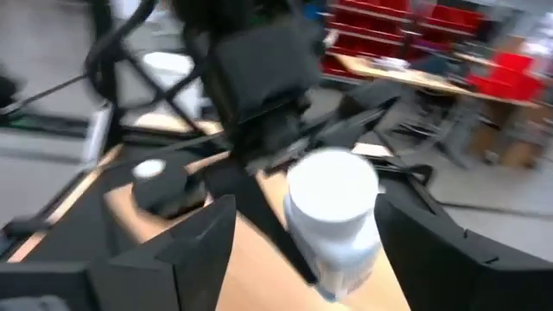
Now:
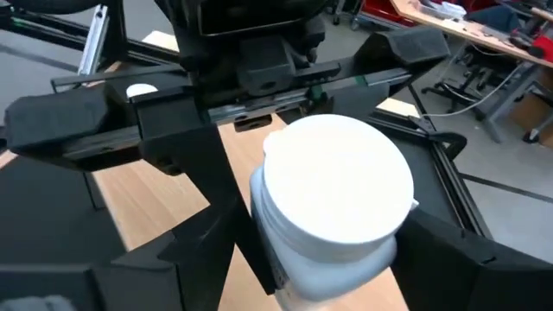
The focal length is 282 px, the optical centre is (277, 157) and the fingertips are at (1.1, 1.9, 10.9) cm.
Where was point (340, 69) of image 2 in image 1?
[327, 121]
